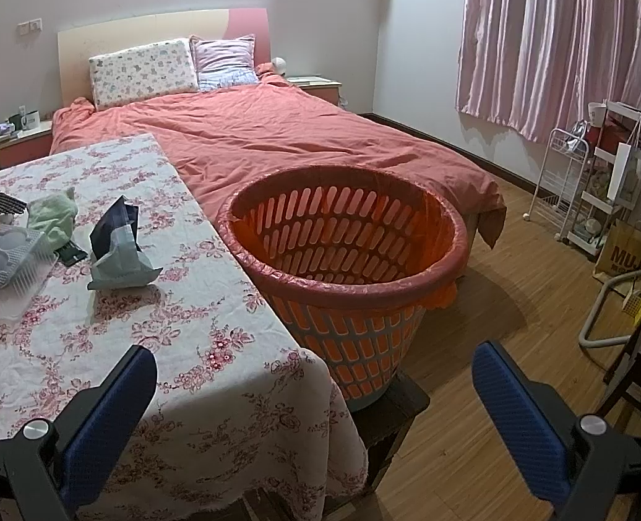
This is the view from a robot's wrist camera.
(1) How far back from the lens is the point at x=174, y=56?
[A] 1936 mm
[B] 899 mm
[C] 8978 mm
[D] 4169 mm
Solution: A
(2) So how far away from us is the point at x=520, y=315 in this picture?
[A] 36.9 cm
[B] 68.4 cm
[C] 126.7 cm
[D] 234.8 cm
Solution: C
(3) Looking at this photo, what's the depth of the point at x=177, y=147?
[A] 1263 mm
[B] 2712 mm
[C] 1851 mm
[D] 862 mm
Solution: A
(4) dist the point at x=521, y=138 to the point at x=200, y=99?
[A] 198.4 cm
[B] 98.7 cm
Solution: A
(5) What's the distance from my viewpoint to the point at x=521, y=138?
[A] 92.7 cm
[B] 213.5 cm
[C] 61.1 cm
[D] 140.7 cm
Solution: B
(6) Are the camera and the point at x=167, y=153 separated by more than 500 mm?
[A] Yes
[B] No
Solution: A
